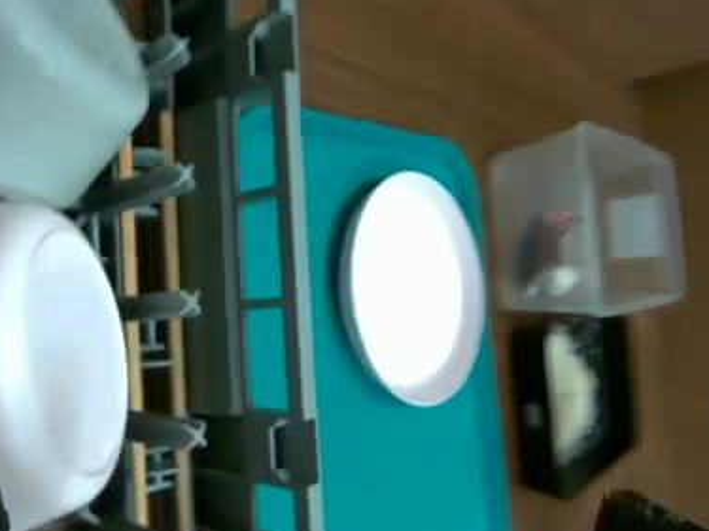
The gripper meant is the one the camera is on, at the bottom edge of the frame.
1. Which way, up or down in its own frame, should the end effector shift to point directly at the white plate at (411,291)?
It's down.
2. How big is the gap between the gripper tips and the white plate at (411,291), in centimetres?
Around 41.6 centimeters, I'd say.
